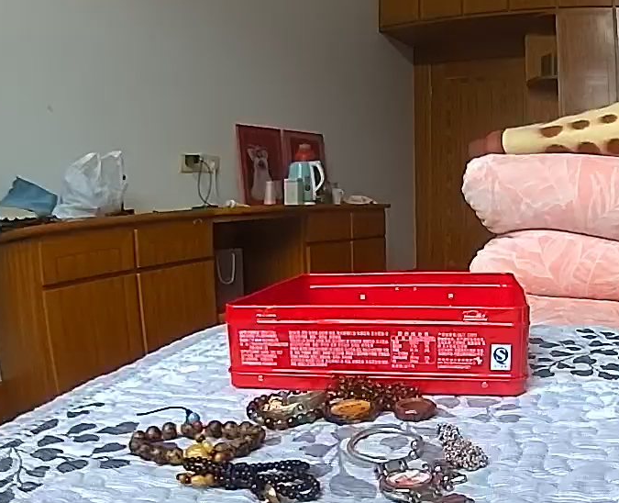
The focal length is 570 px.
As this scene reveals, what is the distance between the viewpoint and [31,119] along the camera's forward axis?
203.3 cm

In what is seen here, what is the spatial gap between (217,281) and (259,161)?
1.054 metres

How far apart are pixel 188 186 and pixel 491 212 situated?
5.971ft

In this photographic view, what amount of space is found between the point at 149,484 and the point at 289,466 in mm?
82

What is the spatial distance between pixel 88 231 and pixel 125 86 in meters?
0.940

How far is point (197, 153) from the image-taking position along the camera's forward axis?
2.776 meters

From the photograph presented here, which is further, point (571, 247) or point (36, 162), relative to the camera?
point (36, 162)

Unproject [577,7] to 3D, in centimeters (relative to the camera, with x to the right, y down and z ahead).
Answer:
(167.0, -174.7, 327.4)

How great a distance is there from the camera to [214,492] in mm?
275

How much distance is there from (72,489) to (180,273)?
1.830 metres

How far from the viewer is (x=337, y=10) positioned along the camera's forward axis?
3721 mm

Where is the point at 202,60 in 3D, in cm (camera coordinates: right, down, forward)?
(-57.9, -99.7, 278.1)

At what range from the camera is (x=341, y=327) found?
43.2 centimetres

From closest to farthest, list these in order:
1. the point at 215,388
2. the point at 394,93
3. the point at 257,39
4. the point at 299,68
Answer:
the point at 215,388 → the point at 257,39 → the point at 299,68 → the point at 394,93

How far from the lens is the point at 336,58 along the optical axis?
3742mm

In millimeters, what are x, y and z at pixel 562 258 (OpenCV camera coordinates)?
(527, 1, 1106)

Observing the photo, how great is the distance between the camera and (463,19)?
3794 mm

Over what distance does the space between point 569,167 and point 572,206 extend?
0.303 feet

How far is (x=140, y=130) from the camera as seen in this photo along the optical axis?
2.492 meters

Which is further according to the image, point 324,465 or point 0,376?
point 0,376

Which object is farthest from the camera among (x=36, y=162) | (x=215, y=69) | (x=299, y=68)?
(x=299, y=68)

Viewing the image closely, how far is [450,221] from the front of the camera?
444.0 centimetres
